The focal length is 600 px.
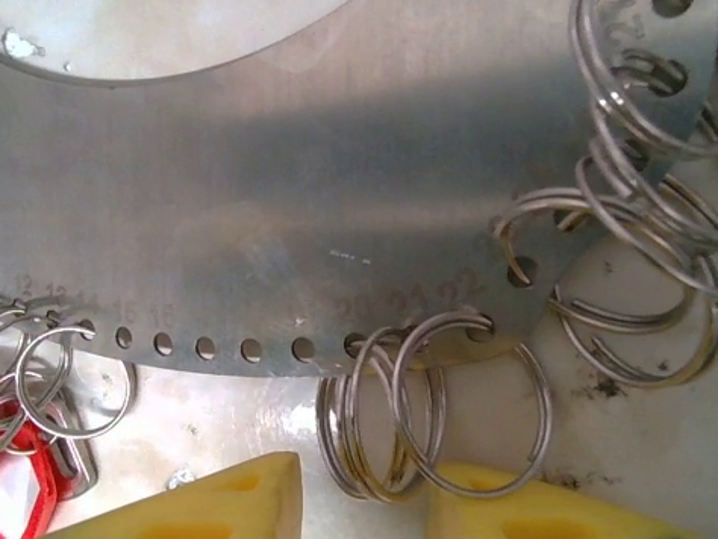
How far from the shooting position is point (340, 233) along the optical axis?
0.303ft

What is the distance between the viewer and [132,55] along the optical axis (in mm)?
104

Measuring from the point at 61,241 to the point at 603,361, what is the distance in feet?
0.336

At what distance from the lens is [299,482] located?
0.295ft

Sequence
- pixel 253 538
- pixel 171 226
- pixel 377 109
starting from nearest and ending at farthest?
pixel 253 538 < pixel 377 109 < pixel 171 226

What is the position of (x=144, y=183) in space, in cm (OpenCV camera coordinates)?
(-3.9, -1.6, 10.8)

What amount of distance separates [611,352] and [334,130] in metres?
0.050

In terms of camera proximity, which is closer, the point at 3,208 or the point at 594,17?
the point at 594,17

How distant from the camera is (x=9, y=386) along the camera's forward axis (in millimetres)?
130

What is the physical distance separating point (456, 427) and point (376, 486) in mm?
16

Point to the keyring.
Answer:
[399,386]

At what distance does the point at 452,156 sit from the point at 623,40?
26 mm

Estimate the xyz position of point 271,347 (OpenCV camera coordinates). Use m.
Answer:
(-0.015, 0.013, 0.101)

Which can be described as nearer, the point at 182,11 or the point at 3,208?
the point at 182,11

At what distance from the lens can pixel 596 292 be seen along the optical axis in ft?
0.255

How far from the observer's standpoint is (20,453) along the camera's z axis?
0.128 meters

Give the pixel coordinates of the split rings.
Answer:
(350,415)

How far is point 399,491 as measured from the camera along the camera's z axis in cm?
9.3

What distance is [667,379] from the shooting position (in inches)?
2.97
